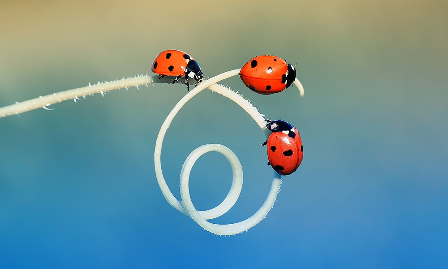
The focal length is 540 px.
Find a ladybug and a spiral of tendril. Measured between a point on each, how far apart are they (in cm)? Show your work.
Ladybug: pixel (267, 74), depth ≈ 7.1 cm
Spiral of tendril: pixel (230, 158), depth ≈ 7.4 cm
Gap across the image ≈ 1.2 cm
Depth gap = 7.4 − 7.1 = 0.3 cm
Distance = √(gap across the image² + depth gap²) = √(1.2² + 0.3²) = 1.2 cm
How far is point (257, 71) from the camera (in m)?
0.07
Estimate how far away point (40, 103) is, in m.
0.06
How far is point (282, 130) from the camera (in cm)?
7.1
